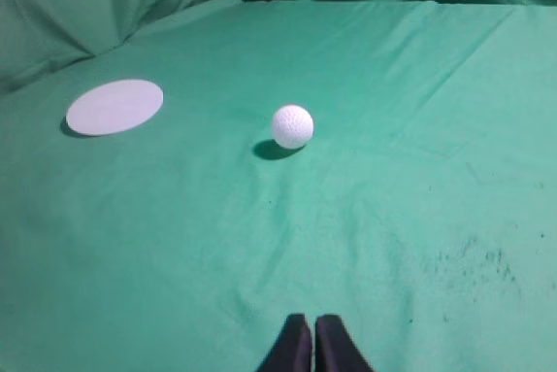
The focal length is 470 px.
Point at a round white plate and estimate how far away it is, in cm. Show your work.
Position in the image: (119, 105)
Edge pixels: (67, 123), (162, 91)
Apparent size = sqrt((162 - 67)^2 + (123 - 91)^2) = 100 px
True size: about 12.1 cm
Depth = focal length * true size / apparent size = 470 * 12.1 / 100 = 56.9 cm
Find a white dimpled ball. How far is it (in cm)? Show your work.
Position in the image: (292, 121)
Edge pixels: (292, 105), (292, 149)
Apparent size = 149 - 105 = 44 px
True size: about 4.1 cm
Depth = focal length * true size / apparent size = 470 * 4.1 / 44 = 43.8 cm
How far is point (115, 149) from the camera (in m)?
0.539
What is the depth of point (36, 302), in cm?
36.6
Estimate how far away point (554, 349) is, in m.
0.256
